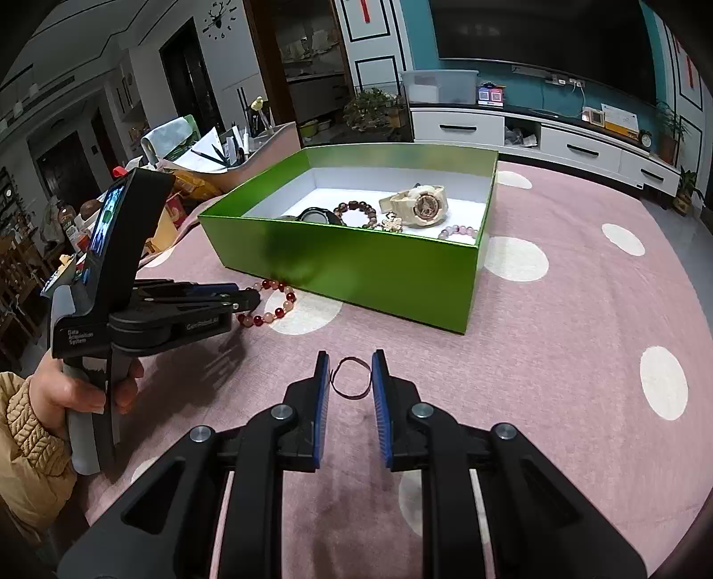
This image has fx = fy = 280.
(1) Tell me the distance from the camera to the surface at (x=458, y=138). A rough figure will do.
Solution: 1.5 meters.
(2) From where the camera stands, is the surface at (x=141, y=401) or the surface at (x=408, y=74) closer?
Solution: The surface at (x=141, y=401).
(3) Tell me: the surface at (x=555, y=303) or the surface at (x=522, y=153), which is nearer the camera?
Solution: The surface at (x=555, y=303).
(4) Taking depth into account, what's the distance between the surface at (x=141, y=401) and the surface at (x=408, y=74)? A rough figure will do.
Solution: 1.9 meters.
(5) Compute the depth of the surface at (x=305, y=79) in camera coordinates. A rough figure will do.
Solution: 2.5 meters.
